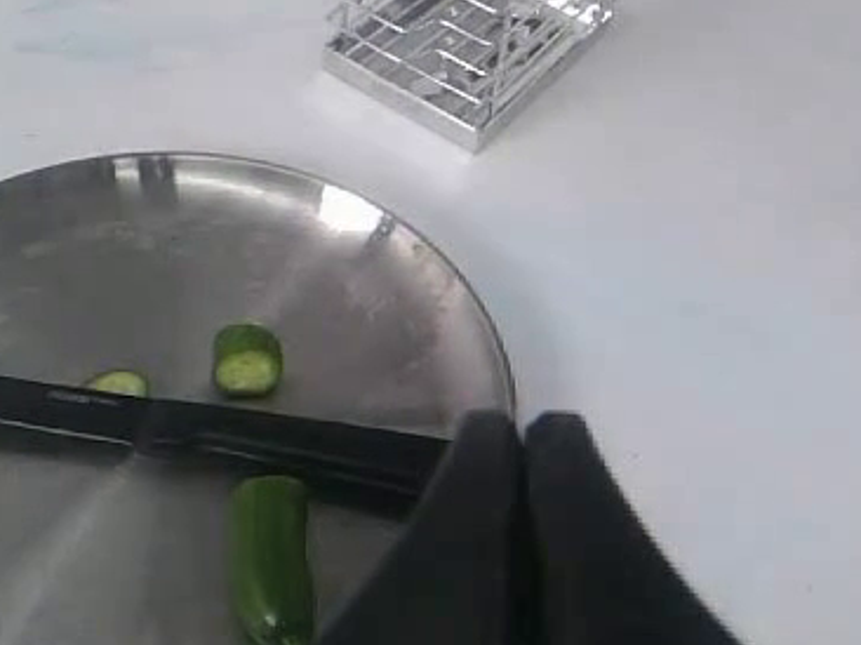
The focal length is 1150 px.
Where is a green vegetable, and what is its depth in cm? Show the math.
Location: (271, 594)
Opposite edges: (231, 569), (309, 569)
Apparent size = 309 - 231 = 78 px
True size: about 2.5 cm
Depth = focal length * true size / apparent size = 1150 * 2.5 / 78 = 36.9 cm
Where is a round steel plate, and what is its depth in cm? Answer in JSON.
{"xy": [22, 599], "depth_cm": 37.5}
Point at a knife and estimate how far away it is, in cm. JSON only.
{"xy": [372, 464], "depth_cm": 42.7}
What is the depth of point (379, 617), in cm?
7.9
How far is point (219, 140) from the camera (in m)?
0.564
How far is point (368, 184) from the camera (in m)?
0.556
